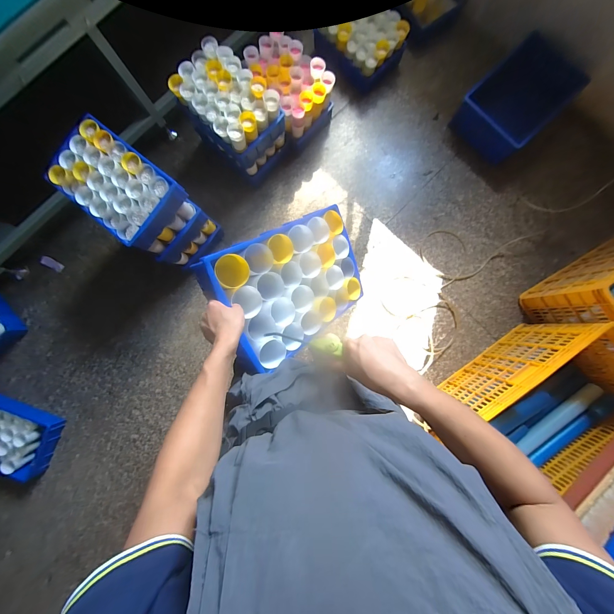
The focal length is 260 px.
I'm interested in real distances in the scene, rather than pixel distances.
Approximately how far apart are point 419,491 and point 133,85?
151.6cm

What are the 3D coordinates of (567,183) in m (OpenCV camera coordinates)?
(1.156, -0.549, 1.172)

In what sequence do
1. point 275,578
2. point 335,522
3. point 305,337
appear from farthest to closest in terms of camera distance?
point 305,337 > point 335,522 > point 275,578

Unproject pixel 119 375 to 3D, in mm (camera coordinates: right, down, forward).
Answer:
(-915, 336, 1290)

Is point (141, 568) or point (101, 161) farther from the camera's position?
point (101, 161)

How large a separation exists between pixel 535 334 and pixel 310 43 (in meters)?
1.685

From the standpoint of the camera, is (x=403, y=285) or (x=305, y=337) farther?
(x=403, y=285)

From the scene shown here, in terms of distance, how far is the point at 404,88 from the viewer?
1.317 m

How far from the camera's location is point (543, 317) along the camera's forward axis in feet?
3.874

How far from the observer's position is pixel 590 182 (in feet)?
3.735

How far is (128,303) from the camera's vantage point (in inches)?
51.53

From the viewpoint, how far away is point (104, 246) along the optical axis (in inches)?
51.85

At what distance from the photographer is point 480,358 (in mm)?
1238

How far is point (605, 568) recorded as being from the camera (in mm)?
214

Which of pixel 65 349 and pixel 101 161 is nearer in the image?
pixel 101 161

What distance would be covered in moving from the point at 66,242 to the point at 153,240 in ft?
2.410

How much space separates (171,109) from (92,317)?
105.4cm

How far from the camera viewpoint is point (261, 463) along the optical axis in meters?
0.233

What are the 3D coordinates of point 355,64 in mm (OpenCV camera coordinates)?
(226, -1122, 1222)

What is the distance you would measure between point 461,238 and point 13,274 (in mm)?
2161

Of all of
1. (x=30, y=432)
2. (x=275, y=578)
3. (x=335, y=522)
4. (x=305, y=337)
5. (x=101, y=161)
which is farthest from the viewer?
(x=30, y=432)

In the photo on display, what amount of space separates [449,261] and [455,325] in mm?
312

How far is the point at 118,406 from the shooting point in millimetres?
1272
